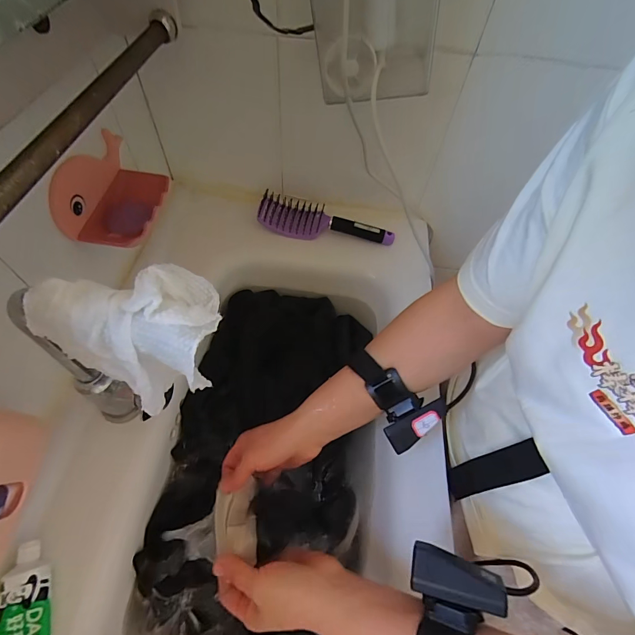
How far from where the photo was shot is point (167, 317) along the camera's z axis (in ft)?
0.756

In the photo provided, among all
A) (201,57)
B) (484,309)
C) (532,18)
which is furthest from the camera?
(201,57)

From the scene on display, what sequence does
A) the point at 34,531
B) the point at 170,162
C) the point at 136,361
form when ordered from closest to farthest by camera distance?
the point at 136,361
the point at 34,531
the point at 170,162

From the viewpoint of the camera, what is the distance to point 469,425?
0.426m

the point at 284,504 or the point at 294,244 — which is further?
the point at 294,244

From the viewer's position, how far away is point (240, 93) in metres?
0.575

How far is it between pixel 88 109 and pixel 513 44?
0.492 meters

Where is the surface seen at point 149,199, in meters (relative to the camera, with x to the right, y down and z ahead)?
(-0.225, -0.159, 0.470)

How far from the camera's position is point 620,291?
217 millimetres

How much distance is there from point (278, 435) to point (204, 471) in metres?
0.159

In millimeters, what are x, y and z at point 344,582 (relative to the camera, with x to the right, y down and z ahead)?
(23, 234, 326)

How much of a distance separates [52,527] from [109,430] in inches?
4.11

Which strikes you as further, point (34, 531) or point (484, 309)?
point (34, 531)

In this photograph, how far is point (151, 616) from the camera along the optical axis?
395 mm

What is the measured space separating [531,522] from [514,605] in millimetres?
201

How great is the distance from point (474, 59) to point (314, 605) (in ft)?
2.005

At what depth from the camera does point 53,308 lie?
0.781 ft

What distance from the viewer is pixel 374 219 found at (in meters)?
0.667

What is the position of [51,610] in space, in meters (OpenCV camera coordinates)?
(-0.253, 0.277, 0.349)

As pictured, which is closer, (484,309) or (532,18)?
(484,309)

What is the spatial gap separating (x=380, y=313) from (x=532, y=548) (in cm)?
35.5

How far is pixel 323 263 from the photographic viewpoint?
0.615 m

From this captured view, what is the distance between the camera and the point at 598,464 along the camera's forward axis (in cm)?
25.2
